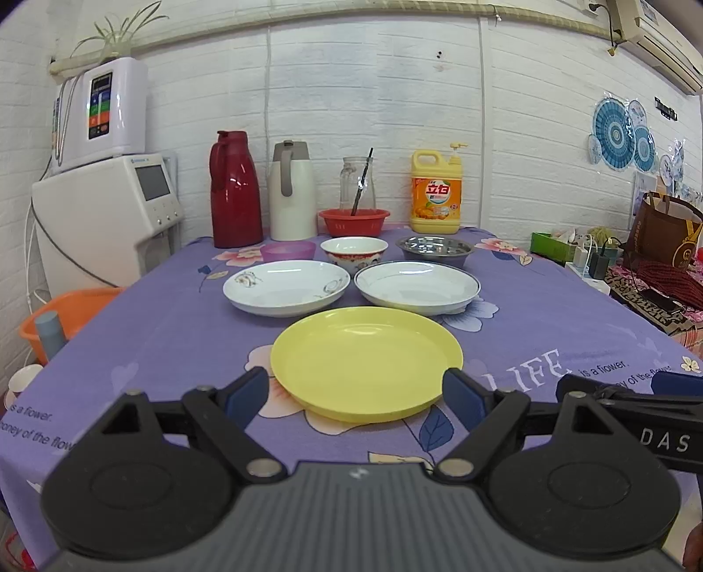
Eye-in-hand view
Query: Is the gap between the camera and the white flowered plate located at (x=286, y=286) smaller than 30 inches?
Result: yes
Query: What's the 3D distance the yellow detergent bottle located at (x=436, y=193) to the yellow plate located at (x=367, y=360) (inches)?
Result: 26.1 inches
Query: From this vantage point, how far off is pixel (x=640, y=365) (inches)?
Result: 11.0 inches
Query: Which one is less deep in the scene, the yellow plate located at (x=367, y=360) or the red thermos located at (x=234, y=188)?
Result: the yellow plate
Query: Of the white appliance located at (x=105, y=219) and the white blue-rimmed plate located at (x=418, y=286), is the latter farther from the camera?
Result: no
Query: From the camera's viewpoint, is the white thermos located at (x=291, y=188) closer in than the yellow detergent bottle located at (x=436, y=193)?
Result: yes
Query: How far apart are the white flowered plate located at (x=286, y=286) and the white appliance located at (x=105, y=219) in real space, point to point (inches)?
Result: 22.9 inches
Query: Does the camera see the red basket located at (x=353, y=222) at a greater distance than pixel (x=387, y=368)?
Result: yes
